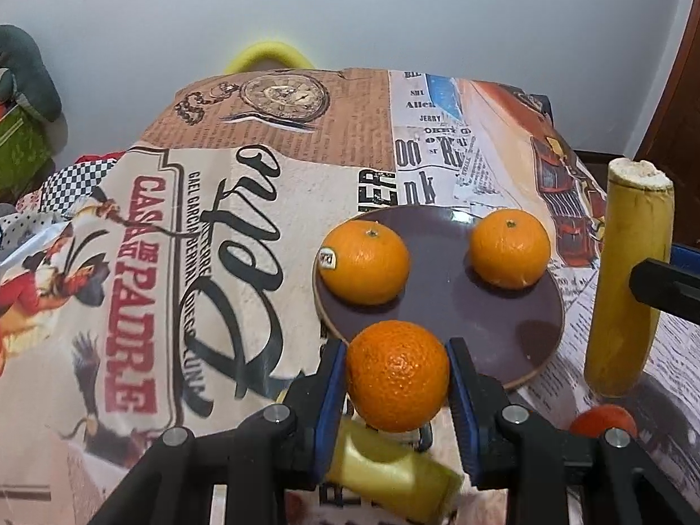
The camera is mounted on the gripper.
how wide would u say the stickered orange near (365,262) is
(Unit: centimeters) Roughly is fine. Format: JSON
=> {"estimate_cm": 6}
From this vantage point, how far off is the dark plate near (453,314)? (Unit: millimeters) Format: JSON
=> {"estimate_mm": 252}
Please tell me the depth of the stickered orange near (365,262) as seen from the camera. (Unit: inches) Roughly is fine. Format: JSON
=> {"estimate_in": 9}
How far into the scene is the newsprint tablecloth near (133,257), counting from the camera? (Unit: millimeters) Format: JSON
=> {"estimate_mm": 220}
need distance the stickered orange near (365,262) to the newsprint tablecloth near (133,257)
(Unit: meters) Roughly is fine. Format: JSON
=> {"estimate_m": 0.19}
